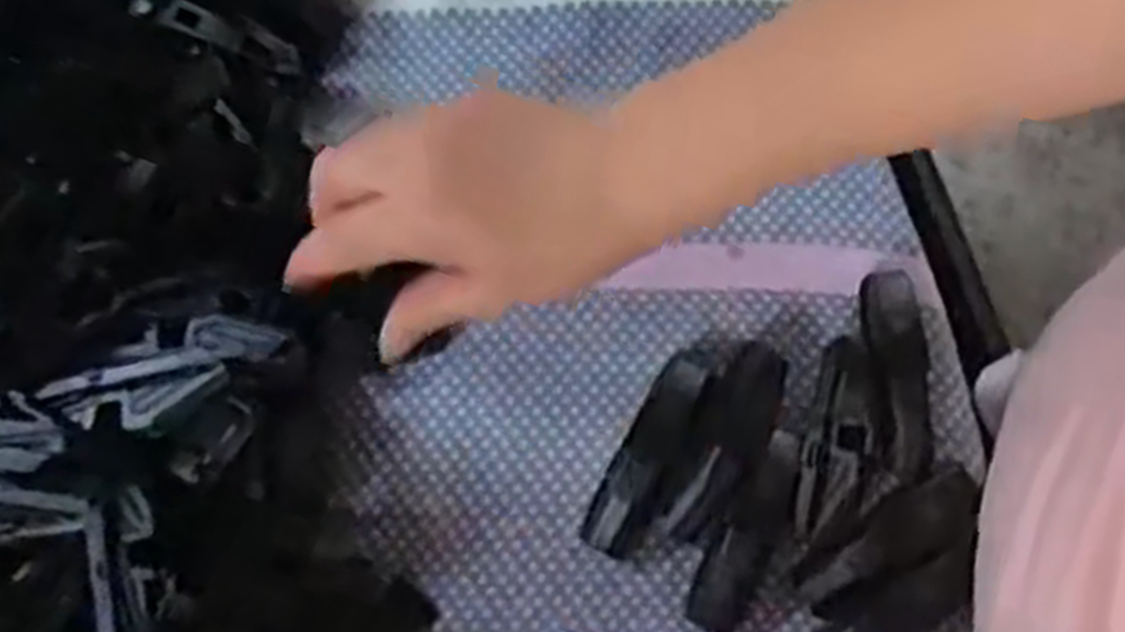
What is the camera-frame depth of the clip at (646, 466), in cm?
44.3
